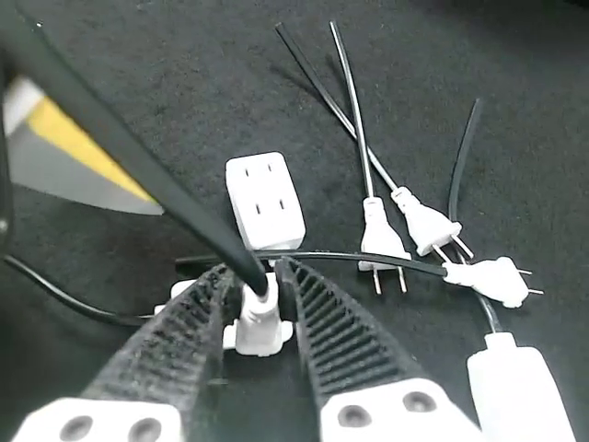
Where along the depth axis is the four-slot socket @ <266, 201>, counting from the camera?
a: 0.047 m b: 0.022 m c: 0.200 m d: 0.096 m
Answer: c
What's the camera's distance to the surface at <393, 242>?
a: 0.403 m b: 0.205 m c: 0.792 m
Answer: b
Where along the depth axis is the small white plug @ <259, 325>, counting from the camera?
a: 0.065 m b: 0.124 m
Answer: b
